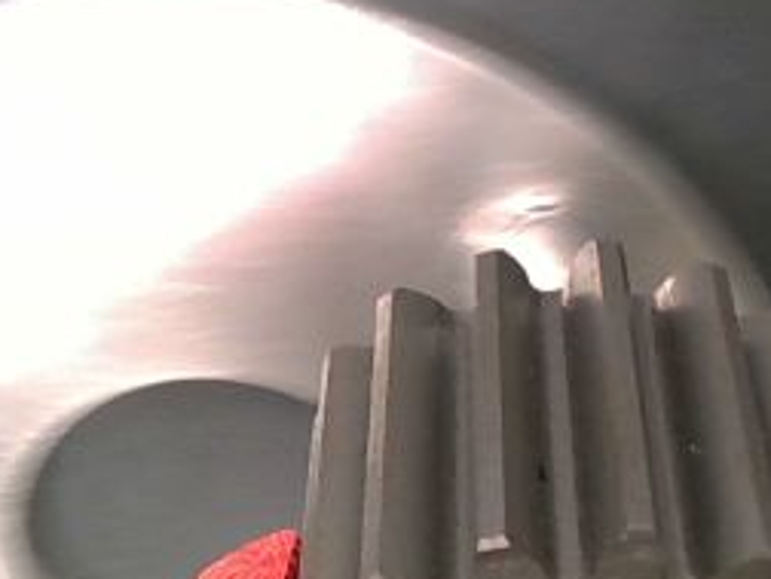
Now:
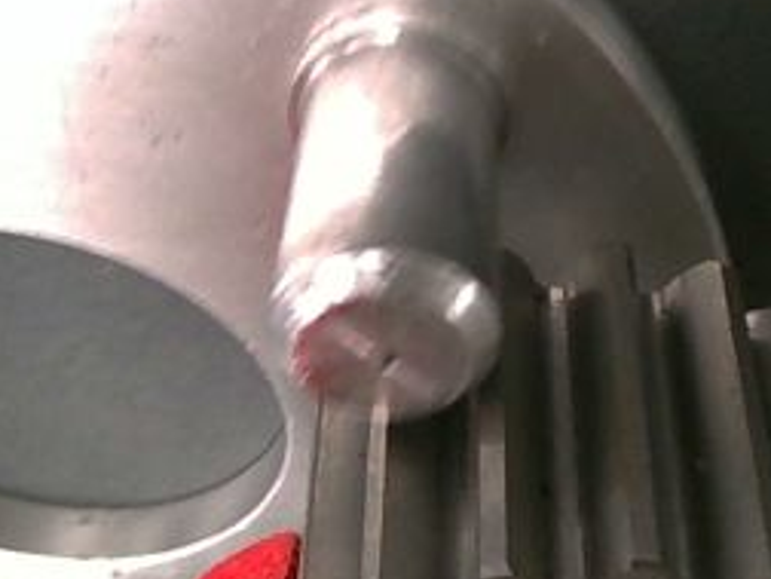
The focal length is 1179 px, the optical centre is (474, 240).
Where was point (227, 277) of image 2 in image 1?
hidden
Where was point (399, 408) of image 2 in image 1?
on the gripper
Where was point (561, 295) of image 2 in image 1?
on the gripper
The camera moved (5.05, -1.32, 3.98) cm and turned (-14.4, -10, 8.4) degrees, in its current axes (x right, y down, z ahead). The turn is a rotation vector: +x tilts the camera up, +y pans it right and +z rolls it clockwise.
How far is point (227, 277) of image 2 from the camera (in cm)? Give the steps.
Match in image 1: hidden, so can't triangulate
Depth by eye ≈ 10.2 cm
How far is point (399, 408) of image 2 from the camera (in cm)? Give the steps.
Match in image 1: it moves with the camera, so can't triangulate
Depth by eye ≈ 7.4 cm
